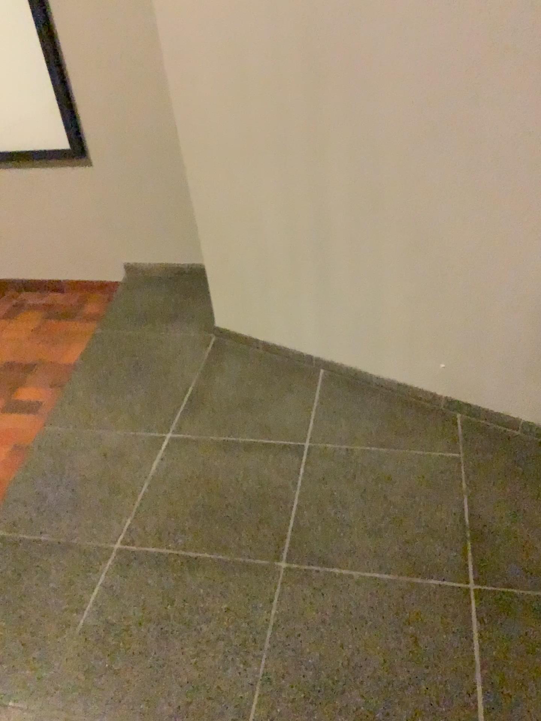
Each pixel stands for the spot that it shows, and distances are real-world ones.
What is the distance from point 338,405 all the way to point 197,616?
1050mm

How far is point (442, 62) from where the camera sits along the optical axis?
1764 mm

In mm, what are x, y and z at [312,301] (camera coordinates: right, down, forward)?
(186, -220, 2578)

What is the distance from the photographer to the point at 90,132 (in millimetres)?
3248

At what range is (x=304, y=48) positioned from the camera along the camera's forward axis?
198 centimetres

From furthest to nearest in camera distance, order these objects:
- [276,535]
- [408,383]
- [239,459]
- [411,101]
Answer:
1. [408,383]
2. [239,459]
3. [276,535]
4. [411,101]

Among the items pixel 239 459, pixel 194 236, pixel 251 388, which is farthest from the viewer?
pixel 194 236

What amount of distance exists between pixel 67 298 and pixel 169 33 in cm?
200

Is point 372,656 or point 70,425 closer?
point 372,656

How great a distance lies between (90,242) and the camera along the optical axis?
3684mm

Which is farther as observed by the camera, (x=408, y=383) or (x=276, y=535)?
(x=408, y=383)

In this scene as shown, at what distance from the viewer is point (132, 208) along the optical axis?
3480mm

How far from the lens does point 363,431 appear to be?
2402 millimetres

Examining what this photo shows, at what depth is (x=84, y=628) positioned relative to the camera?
5.99 feet

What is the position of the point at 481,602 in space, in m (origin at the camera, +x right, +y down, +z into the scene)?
(0.62, 0.73, 1.77)

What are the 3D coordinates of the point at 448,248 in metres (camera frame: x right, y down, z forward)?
(0.62, -0.36, 2.08)

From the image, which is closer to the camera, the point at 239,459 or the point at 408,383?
the point at 239,459

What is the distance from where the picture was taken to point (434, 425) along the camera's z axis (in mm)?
2377

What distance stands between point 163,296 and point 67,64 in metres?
1.27

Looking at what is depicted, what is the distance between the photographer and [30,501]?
227cm

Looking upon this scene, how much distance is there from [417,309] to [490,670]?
122cm

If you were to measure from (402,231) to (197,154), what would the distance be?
0.95m

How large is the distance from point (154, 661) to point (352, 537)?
71 cm
